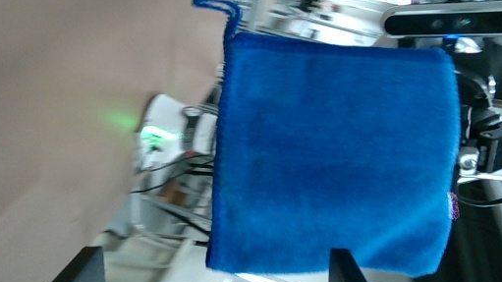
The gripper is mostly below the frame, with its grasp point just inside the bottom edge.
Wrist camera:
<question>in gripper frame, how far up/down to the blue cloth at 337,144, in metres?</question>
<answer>Up 0.049 m.</answer>
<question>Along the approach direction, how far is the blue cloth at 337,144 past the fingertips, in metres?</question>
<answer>0.043 m.</answer>
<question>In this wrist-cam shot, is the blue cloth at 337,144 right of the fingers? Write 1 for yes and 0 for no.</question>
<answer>1</answer>
